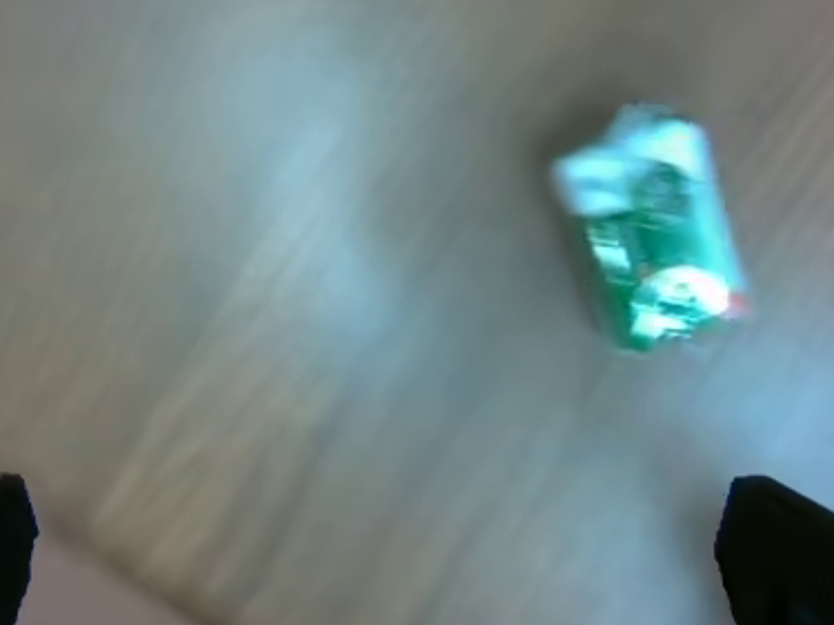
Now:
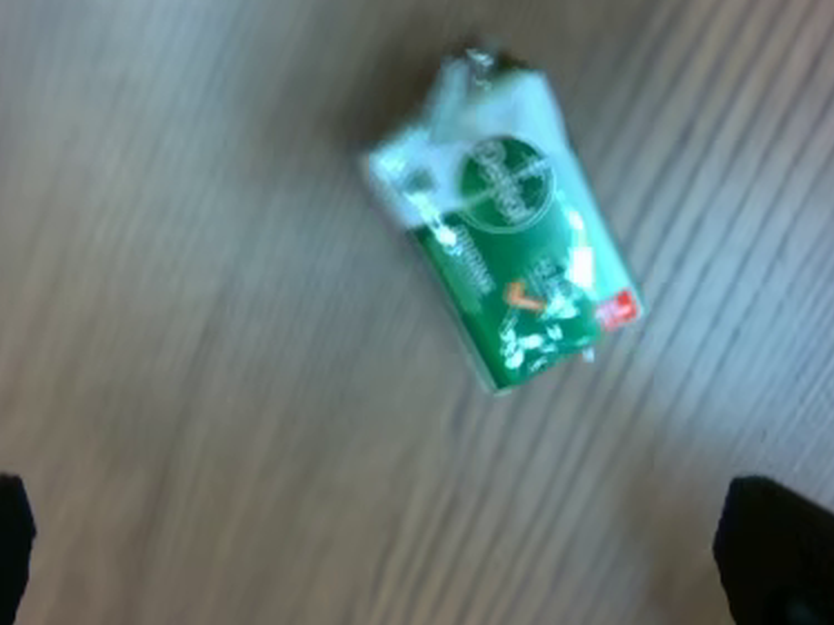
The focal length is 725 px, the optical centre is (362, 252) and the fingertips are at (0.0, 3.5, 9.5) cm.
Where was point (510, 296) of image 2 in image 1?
[652, 279]
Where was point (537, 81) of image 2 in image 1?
[695, 130]
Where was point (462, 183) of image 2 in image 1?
[633, 190]
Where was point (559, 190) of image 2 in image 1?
[704, 208]
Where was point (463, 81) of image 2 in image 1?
[641, 121]
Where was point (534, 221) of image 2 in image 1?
[684, 226]
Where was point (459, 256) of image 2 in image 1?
[619, 242]
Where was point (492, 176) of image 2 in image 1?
[656, 190]
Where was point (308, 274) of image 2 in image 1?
[492, 248]
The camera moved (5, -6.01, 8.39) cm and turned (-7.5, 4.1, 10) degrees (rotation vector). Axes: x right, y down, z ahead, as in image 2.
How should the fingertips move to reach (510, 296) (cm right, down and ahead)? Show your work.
In image 1: (652, 279)
Lens distortion: small
Corrected for the turn = (652, 279) rotated by (7.5, -4.1, -10) degrees = (588, 139)
Disparity in y = 139 - 296 = -157 px
Pixels from centre = 139 - 252 = -113 px
Depth = (focal length * move down - pixels from centre * move ahead) / disparity = (725 * (-6.01) - (-113) * 8.39) / (-157) = (-4357.25 - (-948.07)) / (-157) = -3409.18 / (-157) = 21.7 cm
Right of the camera = (x - centre x) * depth / focal length = (510 - 362) * 21.7 / 725 = 4.4 cm
Down from the camera = (y - centre y) * depth / focal length = (296 - 252) * 21.7 / 725 = 1.3 cm
From the fingertips = (right, down, depth) - fingertips = (4.4, 1.3, 21.7) - (0.0, 3.5, 9.5) = (4.4, -2.2, 12.2) cm
Between the fingers? no
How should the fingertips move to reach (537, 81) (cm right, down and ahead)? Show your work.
In image 1: (695, 130)
Lens distortion: small
Corrected for the turn = (695, 130) rotated by (7.5, -4.1, -10) degrees = (611, -18)
Disparity in y = -18 - 81 = -99 px
Pixels from centre = -18 - 252 = -270 px
Depth = (focal length * move down - pixels from centre * move ahead) / disparity = (725 * (-6.01) - (-270) * 8.39) / (-99) = (-4357.25 - (-2265.3)) / (-99) = -2091.95 / (-99) = 21.1 cm
Right of the camera = (x - centre x) * depth / focal length = (537 - 362) * 21.1 / 725 = 5.1 cm
Down from the camera = (y - centre y) * depth / focal length = (81 - 252) * 21.1 / 725 = -5.0 cm
From the fingertips = (right, down, depth) - fingertips = (5.1, -5.0, 21.1) - (0.0, 3.5, 9.5) = (5.1, -8.5, 11.6) cm
Between the fingers? no
